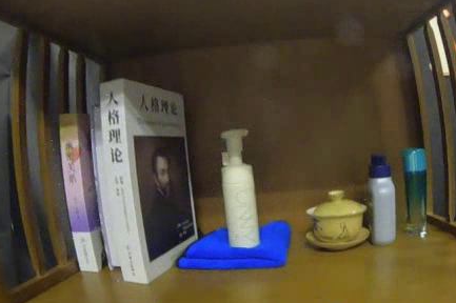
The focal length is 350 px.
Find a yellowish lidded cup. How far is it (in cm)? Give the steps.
Location: (337, 219)
Endpoints: (310, 223), (365, 217)
Size in pixels = √((365 - 310)² + (223 - 217)²) = 55 px
True size ≈ 7.2 cm
Distance from the camera = focal length × true size / size in pixels = 350 × 7.2 / 55 = 45.8 cm
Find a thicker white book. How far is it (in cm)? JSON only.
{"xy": [145, 193], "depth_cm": 39.5}
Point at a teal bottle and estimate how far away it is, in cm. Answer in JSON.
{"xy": [416, 189], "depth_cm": 44.4}
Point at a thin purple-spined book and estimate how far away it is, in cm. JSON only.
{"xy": [79, 193], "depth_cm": 40.9}
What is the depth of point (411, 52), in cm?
50.3
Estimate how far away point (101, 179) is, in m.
0.412
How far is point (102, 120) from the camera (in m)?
0.371
